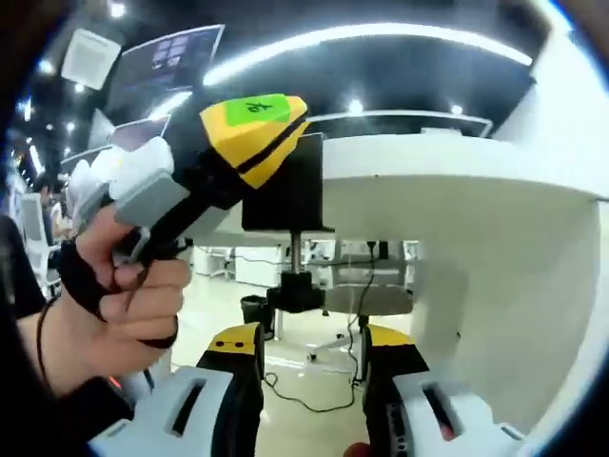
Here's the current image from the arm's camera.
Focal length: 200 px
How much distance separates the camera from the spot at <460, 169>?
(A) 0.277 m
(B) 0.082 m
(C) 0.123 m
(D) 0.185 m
B
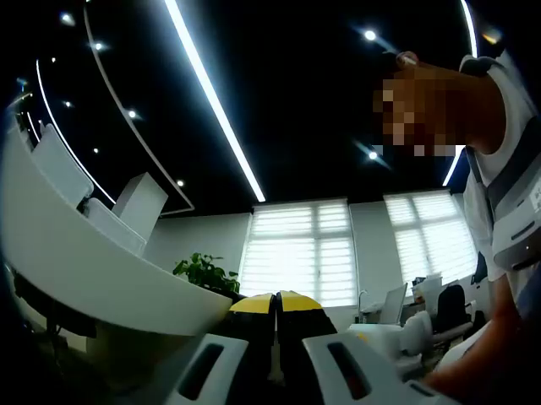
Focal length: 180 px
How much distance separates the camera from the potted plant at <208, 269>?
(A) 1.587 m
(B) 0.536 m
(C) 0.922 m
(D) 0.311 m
C
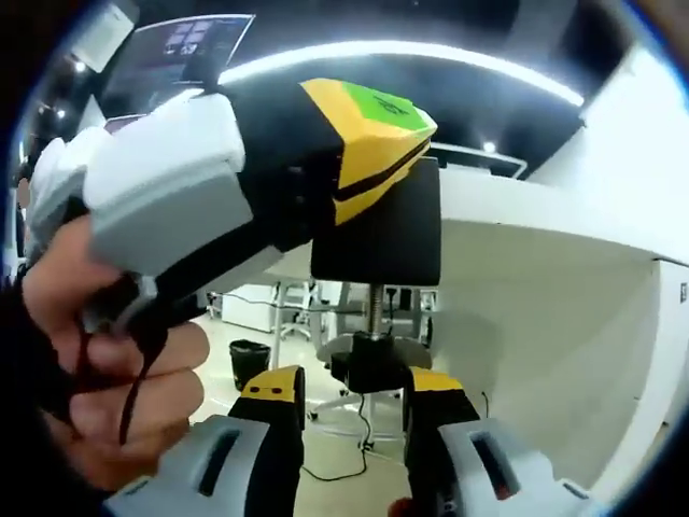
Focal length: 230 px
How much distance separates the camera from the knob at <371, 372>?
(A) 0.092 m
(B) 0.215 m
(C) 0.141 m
A
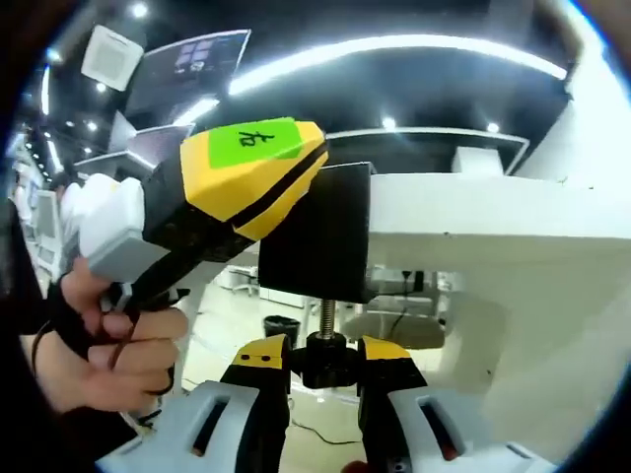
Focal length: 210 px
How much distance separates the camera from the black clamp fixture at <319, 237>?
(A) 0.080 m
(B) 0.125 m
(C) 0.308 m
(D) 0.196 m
A
